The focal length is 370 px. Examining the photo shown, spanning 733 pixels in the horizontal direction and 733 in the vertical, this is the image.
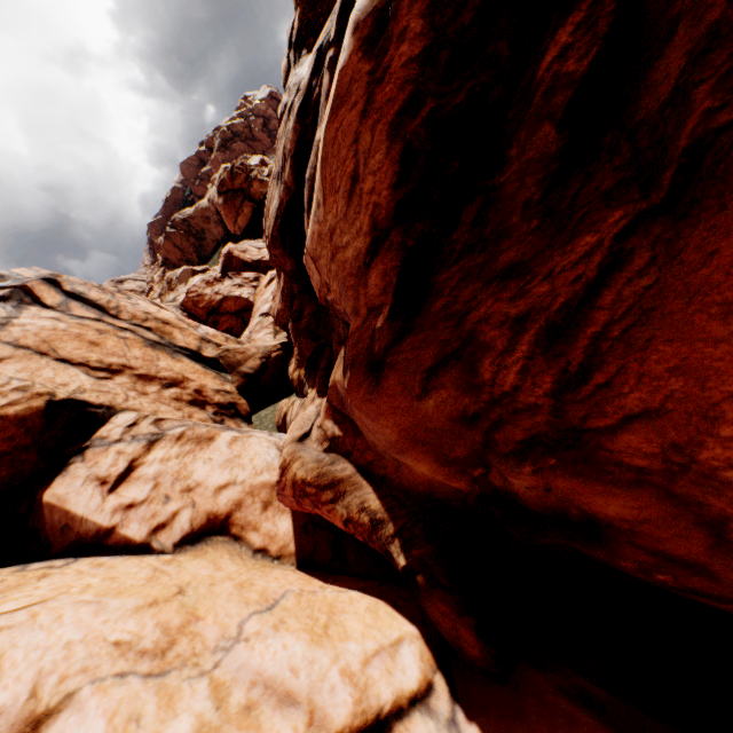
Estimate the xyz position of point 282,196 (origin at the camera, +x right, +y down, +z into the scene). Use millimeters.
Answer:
(-2478, -5007, 10789)

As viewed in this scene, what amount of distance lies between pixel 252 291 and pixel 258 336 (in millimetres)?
10532

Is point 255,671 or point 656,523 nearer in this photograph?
point 656,523

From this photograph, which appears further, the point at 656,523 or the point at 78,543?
the point at 78,543

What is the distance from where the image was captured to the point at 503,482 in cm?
553

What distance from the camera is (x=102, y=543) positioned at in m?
10.2

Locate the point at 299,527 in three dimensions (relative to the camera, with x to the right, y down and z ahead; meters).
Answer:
(-1.82, 4.37, 9.96)

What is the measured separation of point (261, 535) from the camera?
991 cm

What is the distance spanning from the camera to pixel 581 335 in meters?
4.04

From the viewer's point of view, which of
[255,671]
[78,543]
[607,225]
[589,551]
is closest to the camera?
[607,225]

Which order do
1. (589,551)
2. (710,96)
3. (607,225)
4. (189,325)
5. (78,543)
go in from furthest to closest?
1. (189,325)
2. (78,543)
3. (589,551)
4. (607,225)
5. (710,96)

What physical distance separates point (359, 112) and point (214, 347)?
1943 cm

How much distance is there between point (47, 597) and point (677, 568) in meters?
11.0

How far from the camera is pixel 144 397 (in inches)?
608

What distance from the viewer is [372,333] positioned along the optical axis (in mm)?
6367

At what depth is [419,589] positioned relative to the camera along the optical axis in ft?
19.6

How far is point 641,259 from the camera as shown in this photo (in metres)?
3.76

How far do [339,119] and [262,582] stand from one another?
8.82 metres

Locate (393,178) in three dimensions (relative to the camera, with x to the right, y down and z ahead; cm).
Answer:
(37, -258, 502)

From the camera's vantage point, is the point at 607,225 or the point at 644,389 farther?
the point at 607,225

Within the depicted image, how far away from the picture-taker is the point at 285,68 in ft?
50.4

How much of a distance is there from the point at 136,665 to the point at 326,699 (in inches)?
124

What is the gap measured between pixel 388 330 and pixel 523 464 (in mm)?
2853
